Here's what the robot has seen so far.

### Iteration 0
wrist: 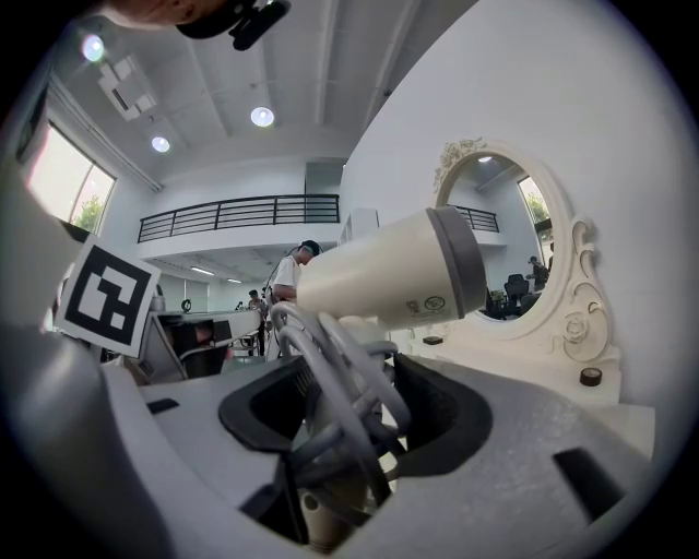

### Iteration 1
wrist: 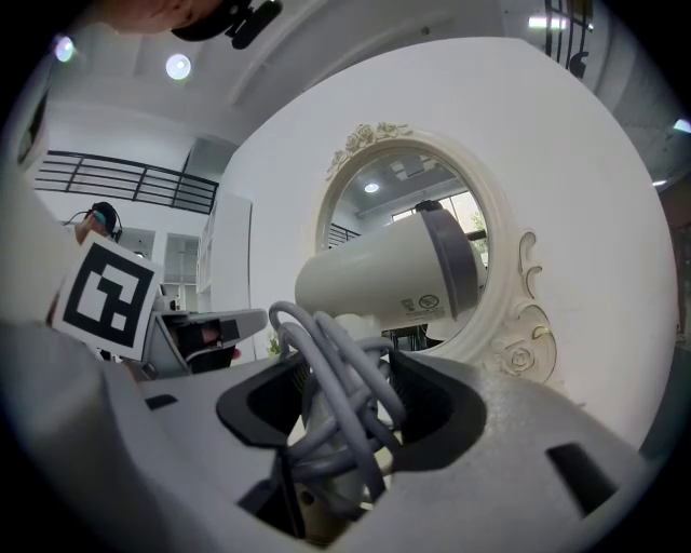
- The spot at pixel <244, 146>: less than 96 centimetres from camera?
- no
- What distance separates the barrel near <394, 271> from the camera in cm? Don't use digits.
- ten centimetres
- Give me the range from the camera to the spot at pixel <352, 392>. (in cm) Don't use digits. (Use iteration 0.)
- eight centimetres
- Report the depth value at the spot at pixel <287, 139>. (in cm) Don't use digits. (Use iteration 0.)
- three hundred seventy-nine centimetres
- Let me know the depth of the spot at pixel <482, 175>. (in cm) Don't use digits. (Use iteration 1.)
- twenty-four centimetres
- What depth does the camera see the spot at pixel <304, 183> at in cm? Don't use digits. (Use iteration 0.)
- four hundred three centimetres
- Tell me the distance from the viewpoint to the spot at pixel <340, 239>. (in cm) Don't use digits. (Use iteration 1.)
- fifty-two centimetres
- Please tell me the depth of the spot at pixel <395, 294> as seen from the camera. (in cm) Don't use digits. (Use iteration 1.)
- ten centimetres
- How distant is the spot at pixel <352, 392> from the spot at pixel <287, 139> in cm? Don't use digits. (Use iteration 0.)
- five hundred seventy-four centimetres
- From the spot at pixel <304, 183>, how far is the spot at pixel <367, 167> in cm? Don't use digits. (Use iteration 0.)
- three hundred eight centimetres
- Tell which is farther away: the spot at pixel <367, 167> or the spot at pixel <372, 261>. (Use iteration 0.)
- the spot at pixel <367, 167>
